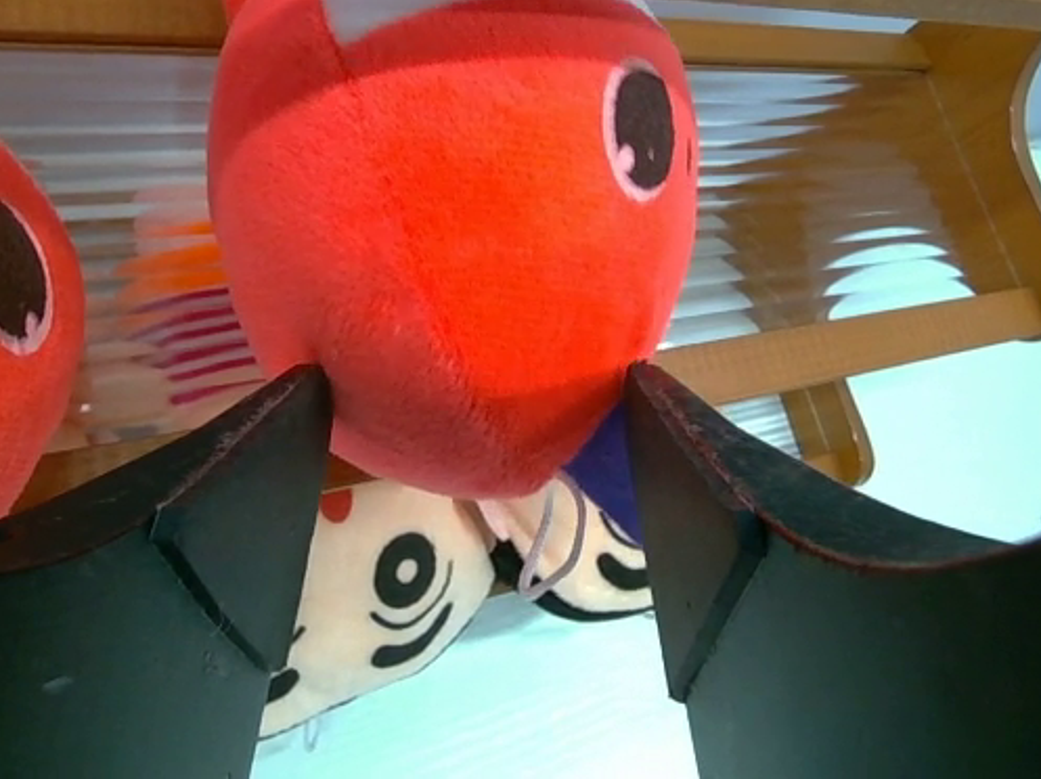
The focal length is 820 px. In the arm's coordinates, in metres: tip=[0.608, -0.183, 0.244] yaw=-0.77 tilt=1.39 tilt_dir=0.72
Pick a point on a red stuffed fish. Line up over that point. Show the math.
Red stuffed fish: pixel (453, 166)
Where the gripper would land: (476, 377)
Gap right in the picture: about -0.019 m
Gap up in the picture: about 0.017 m
Picture right, in the arm's axes = (cos(yaw), sin(yaw)) = (cos(-0.77), sin(-0.77)) = (0.718, -0.696)
Picture up, in the arm's axes = (-sin(yaw), cos(yaw)) = (0.696, 0.718)
Move = gap right * picture right + gap up * picture up = -0.019 * (0.718, -0.696) + 0.017 * (0.696, 0.718) = (-0.002, 0.025) m
New position = tip + move = (0.608, -0.183) + (-0.002, 0.025) = (0.606, -0.158) m
Distance to move = sqrt((-0.002)^2 + 0.025^2) = 0.025 m
Lined up to begin with (within 0.02 m)? 0.025 >= 0.02, so no
